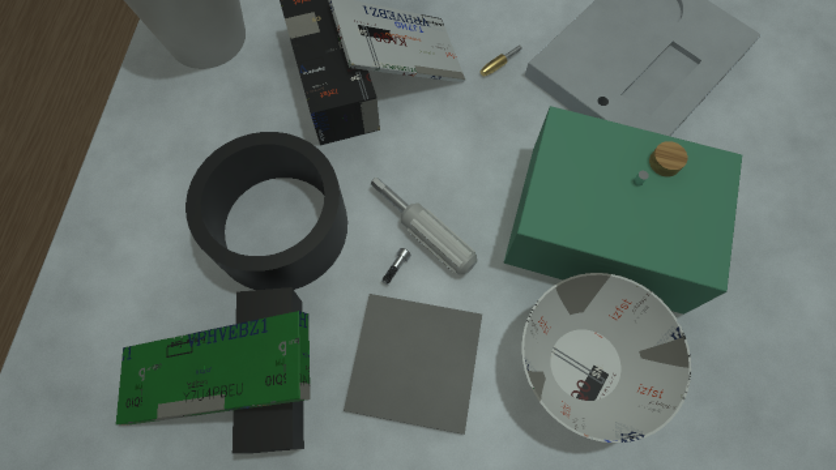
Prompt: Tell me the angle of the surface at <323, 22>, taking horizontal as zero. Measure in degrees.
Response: About 0 degrees

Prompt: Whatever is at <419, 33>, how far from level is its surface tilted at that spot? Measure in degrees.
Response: About 31 degrees

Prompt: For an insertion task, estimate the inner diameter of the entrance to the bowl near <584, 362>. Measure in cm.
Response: About 9 centimeters

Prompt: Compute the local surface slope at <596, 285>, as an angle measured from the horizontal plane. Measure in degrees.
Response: About 63 degrees

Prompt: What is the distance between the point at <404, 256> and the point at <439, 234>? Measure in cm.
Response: About 3 centimeters

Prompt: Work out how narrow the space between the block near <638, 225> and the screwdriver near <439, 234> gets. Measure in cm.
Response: About 2 centimeters

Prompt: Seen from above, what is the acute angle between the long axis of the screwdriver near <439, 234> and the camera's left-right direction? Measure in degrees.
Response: About 44 degrees

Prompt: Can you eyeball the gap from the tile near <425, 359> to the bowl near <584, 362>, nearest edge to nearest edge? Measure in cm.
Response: About 4 centimeters

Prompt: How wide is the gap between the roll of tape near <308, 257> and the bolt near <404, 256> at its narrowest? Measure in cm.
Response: About 3 centimeters

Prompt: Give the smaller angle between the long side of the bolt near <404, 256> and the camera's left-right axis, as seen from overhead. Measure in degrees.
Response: About 57 degrees

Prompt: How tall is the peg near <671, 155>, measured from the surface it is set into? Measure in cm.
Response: About 1 centimeter

